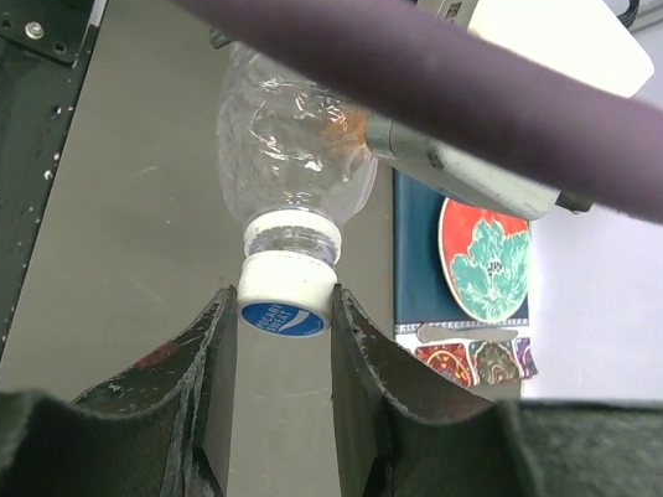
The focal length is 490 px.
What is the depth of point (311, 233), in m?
0.14
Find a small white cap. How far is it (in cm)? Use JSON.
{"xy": [286, 288], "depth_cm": 13.3}
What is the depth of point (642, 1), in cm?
74.9
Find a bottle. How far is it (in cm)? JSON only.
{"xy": [296, 164], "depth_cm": 15.2}
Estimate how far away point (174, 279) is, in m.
0.45
